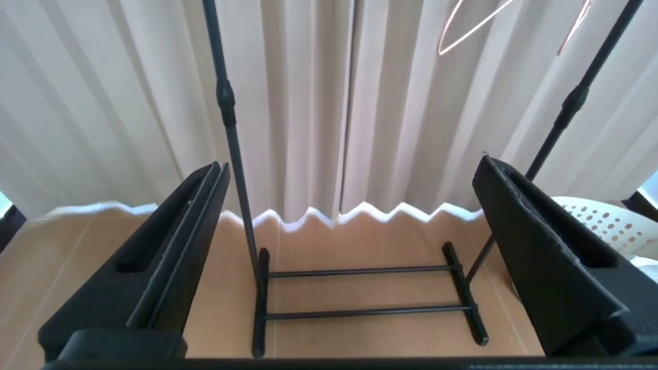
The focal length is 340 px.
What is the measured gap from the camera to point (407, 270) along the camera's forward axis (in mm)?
1325

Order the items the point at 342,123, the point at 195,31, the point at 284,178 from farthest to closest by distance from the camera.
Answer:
1. the point at 284,178
2. the point at 342,123
3. the point at 195,31

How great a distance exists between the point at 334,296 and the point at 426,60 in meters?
0.87

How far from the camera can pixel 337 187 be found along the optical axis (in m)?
1.33

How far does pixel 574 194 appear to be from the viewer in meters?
1.55

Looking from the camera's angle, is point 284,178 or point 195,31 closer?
point 195,31

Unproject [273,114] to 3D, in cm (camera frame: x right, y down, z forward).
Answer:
(-17.0, -23.6, 112.2)

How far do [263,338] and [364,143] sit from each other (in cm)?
76.1

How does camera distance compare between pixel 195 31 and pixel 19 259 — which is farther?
pixel 19 259

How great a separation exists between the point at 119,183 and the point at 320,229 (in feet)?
2.76

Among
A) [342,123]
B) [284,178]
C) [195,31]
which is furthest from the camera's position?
[284,178]

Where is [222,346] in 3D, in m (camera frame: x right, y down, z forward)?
(-0.338, 0.535, 1.105)

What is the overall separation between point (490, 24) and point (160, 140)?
44.09 inches

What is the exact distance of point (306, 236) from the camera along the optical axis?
4.738 feet

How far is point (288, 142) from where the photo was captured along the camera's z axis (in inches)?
46.47

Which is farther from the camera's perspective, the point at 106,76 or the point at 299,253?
the point at 299,253

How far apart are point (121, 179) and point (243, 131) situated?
583mm

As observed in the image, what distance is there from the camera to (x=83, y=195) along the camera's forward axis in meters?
1.39

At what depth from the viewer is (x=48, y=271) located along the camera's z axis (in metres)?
1.27

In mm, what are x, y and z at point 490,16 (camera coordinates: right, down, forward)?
(461, -469, 925)

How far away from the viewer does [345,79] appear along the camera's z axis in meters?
1.01

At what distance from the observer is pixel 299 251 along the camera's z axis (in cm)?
138.6

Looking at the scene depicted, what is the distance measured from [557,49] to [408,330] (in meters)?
1.03
